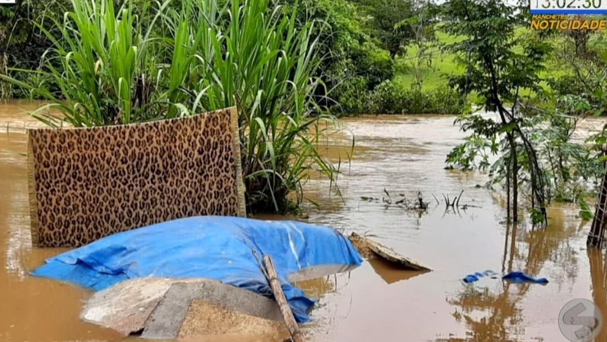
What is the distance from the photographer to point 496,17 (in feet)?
20.7

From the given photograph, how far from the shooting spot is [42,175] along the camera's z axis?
210 inches

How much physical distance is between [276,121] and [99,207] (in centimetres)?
185

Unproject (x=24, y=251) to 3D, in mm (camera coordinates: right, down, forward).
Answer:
(-2121, 611, 5318)

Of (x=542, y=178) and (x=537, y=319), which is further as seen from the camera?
(x=542, y=178)

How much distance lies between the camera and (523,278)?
5.19m

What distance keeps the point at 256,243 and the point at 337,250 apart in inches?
30.5

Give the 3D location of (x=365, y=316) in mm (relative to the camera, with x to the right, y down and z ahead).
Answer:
(373, 880, 4277)

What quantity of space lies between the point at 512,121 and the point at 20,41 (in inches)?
255

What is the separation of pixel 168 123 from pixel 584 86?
154 inches

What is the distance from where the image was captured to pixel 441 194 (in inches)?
344

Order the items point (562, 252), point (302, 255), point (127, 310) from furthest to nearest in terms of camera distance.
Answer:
point (562, 252), point (302, 255), point (127, 310)

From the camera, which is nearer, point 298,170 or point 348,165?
point 298,170

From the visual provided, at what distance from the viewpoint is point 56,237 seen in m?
5.41

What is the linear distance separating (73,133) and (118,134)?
0.33 metres

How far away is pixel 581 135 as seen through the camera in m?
13.3

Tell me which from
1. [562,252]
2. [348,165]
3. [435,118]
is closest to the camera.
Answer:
[562,252]

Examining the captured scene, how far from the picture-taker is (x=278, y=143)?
6580mm

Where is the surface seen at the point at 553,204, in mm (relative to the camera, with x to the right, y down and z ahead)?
(2921, 390, 8281)

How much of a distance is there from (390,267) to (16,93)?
1990 centimetres

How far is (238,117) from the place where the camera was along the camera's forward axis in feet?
20.8

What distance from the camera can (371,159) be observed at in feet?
39.0
